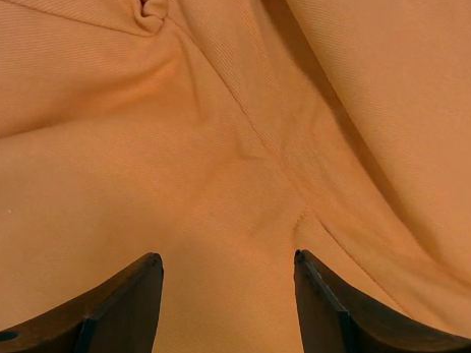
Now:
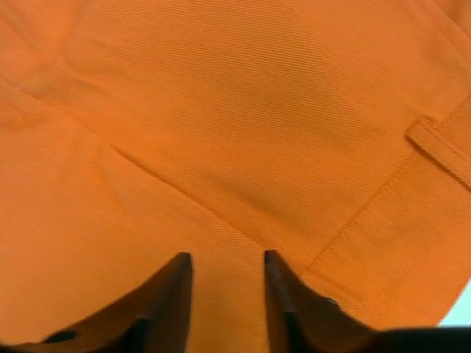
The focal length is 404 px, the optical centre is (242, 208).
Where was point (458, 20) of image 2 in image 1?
out of view
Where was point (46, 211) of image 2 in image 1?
[234, 202]
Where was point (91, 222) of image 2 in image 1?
[274, 229]
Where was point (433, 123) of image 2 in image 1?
out of view
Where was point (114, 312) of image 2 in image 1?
on the gripper
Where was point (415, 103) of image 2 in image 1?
out of view
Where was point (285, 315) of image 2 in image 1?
on the gripper
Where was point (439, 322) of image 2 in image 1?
out of view
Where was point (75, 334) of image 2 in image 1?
on the gripper
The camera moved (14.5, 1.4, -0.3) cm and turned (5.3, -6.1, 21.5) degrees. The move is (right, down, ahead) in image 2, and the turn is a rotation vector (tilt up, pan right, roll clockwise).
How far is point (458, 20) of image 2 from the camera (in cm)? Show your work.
Same point in image 1: out of view, so can't triangulate
Depth by eye ≈ 21.5 cm
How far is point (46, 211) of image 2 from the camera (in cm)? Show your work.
Same point in image 1: (234, 202)
Lens distortion: small
Without the rotation = (234, 202) rotated by (-5.3, 6.1, -21.5) degrees = (281, 234)
Shift in x = 281 − 46 = 235 px
Pixels from centre = 281 − 242 = 39 px
Depth = (focal length × move right − pixels from centre × move ahead) / shift = (404 × 14.5 − 39 × (-0.3)) / 235 = (5858 − (-11.7)) / 235 = 5869.7 / 235 = 25.0 cm
